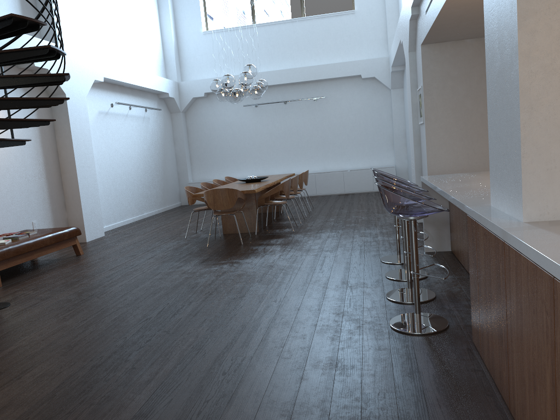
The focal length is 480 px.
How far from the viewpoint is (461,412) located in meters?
2.28

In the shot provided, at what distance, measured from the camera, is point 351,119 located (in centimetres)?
1276

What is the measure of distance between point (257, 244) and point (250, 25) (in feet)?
26.6

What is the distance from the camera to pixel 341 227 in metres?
7.60

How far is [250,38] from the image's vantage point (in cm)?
1293

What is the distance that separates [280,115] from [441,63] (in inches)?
275

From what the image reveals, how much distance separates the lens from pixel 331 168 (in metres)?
13.0

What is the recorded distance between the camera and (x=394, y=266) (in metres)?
5.02

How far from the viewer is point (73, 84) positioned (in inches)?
330

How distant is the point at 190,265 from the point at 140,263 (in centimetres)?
81

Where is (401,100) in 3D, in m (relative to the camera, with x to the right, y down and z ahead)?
(3.06, -2.76, 12.19)

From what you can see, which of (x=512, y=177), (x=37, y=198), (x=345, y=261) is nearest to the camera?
(x=512, y=177)

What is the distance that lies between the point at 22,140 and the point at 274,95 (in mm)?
8397

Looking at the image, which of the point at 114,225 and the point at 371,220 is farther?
the point at 114,225

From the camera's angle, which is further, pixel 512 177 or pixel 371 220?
pixel 371 220

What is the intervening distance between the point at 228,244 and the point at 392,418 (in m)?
4.99

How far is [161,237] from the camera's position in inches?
327

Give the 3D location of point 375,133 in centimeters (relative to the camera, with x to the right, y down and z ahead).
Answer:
(251, -201, 1270)

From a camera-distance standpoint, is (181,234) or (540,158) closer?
(540,158)

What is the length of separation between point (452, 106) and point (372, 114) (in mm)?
6276

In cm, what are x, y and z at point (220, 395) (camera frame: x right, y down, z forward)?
(-32, 101, 265)

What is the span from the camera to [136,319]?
13.3 ft

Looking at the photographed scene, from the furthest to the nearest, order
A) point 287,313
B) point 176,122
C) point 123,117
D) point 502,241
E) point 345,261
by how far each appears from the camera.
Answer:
point 176,122 > point 123,117 > point 345,261 > point 287,313 > point 502,241
